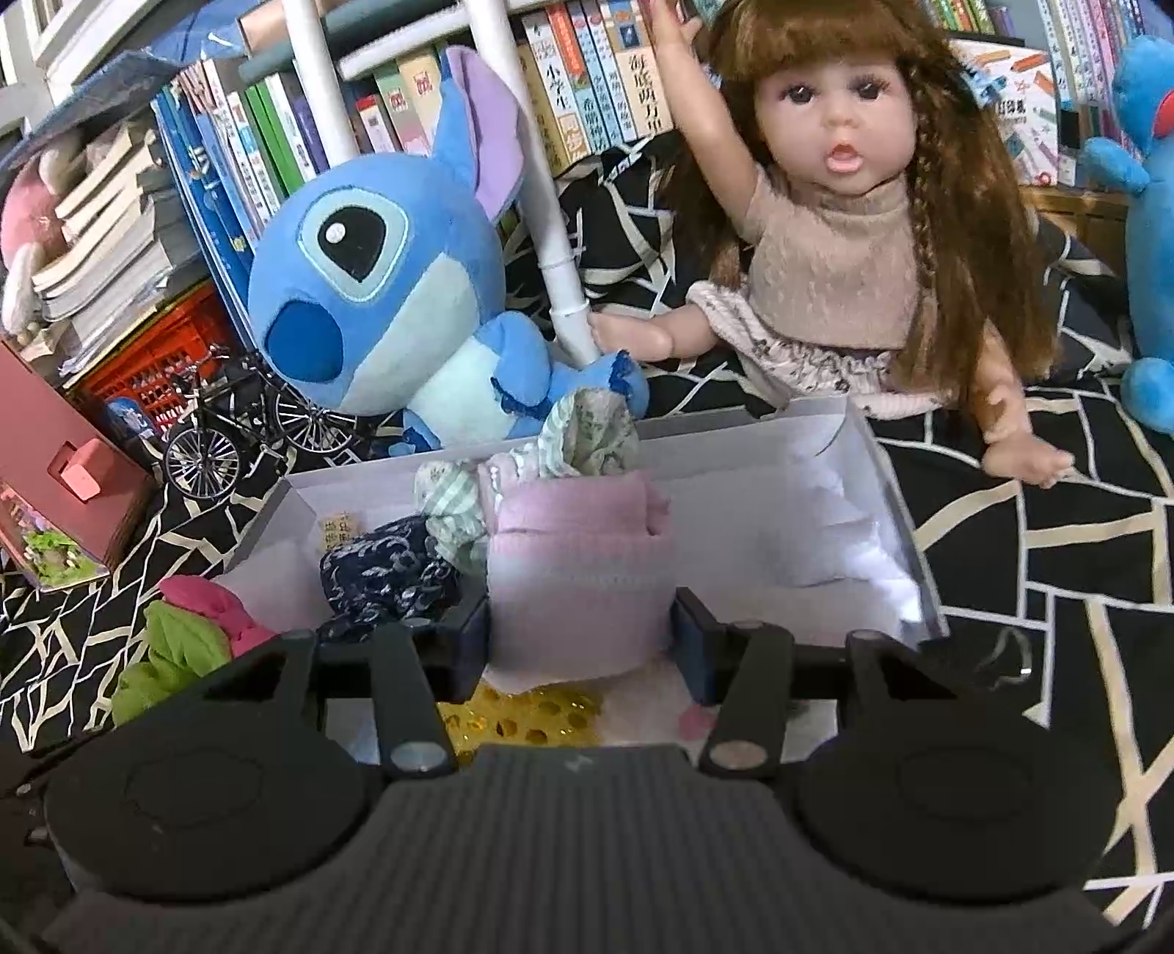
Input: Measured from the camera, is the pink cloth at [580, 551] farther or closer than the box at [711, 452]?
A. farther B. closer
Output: B.
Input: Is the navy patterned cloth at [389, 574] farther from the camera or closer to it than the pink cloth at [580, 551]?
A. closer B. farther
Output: B.
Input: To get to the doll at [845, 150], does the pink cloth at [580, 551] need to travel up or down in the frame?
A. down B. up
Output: B.
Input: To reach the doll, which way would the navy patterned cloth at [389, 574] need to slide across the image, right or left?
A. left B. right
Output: B.
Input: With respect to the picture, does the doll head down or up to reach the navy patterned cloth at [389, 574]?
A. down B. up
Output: A.
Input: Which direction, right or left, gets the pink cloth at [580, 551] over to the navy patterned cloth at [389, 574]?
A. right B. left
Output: B.
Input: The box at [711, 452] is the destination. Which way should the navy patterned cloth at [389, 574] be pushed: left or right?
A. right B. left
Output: A.
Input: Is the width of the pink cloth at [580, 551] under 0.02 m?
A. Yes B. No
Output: B.
